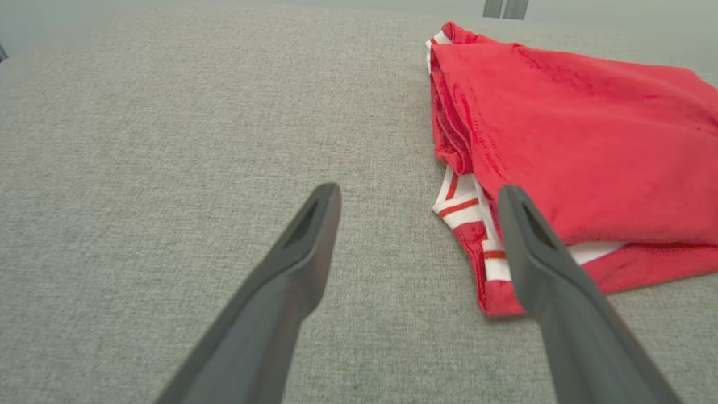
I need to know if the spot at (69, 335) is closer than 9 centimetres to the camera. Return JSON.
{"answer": false}

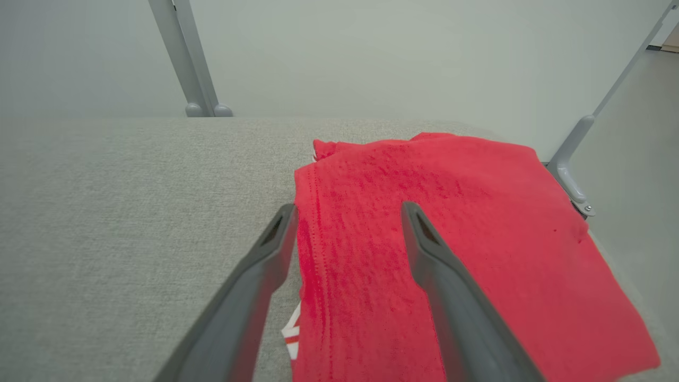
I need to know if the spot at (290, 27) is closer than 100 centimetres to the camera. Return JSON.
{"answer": true}

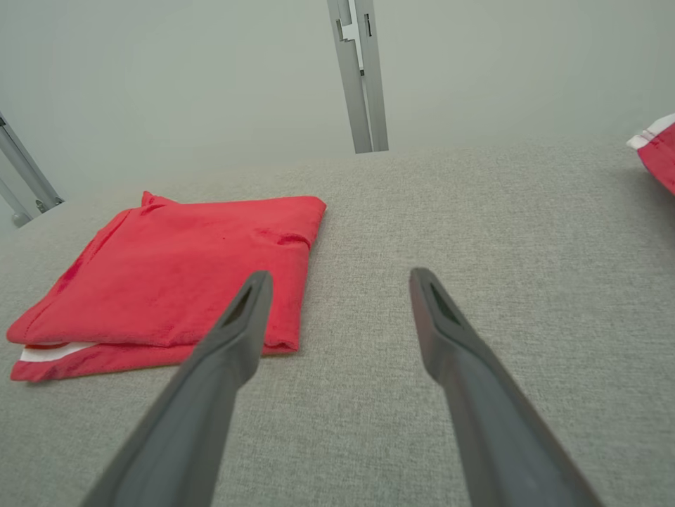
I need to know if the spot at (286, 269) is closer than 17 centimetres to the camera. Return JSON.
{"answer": false}

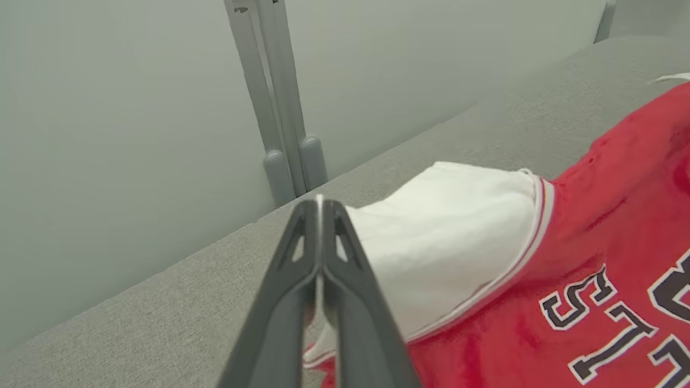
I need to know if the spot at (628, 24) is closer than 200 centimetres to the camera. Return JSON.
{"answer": true}

